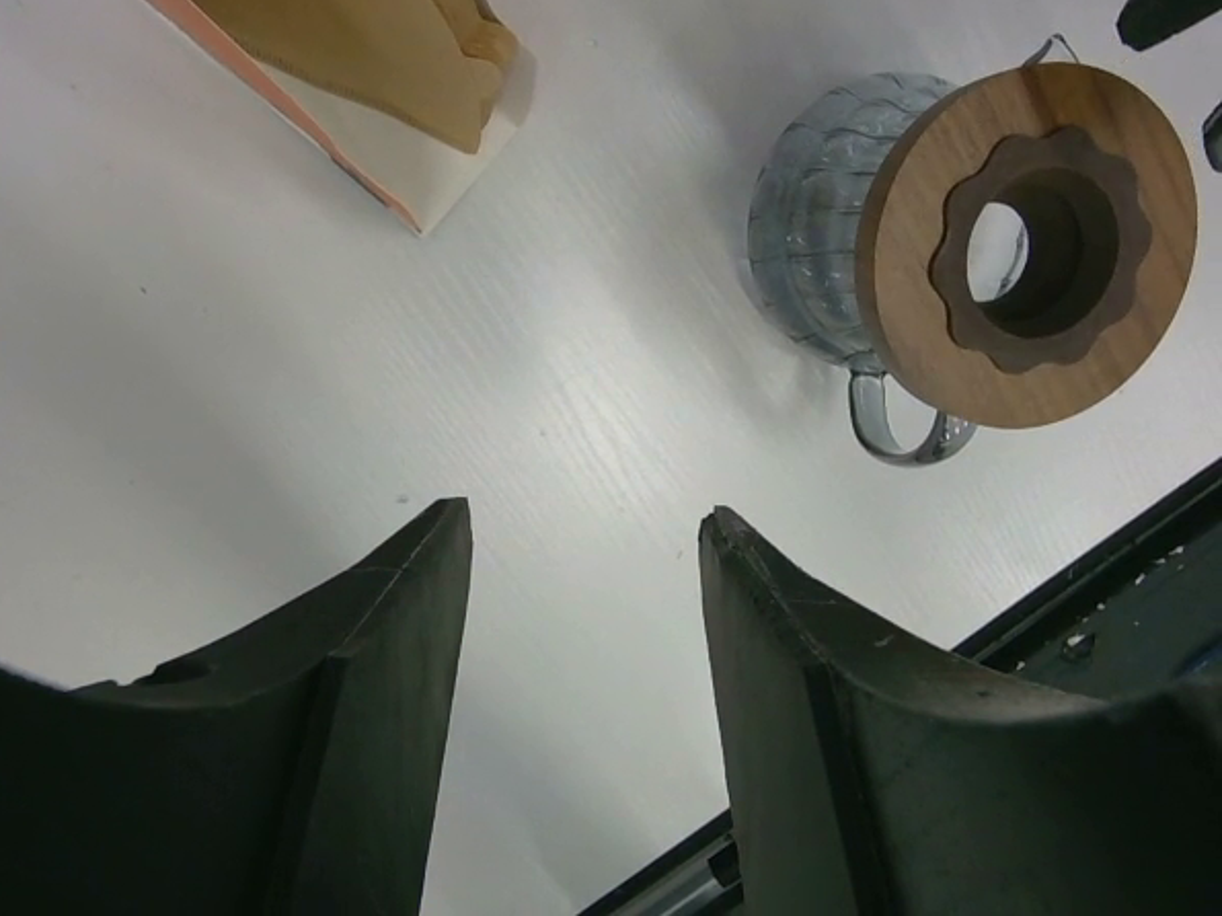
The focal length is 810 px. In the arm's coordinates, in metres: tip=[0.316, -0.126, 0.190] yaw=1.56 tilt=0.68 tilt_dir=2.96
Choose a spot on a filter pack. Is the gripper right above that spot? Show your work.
Filter pack: pixel (350, 35)
Going straight down, the gripper lands at: (524, 387)
Error right in the image ≈ -0.052 m
Error up in the image ≈ 0.114 m
Image right, in the arm's axes = (cos(yaw), sin(yaw)) = (cos(1.56), sin(1.56)) = (0.011, 1.000)
Image up, in the arm's axes = (-sin(yaw), cos(yaw)) = (-1.000, 0.011)
Move = error right × image right + error up × image up = -0.052 × (0.011, 1.000) + 0.114 × (-1.000, 0.011) = (-0.115, -0.051) m
Target = tip + move = (0.316, -0.126) + (-0.115, -0.051) = (0.201, -0.177) m
Length of the move = √((-0.115)² + (-0.051)²) = 0.126 m
Lined up (within 0.02 m)? 0.126 ≥ 0.02, so no
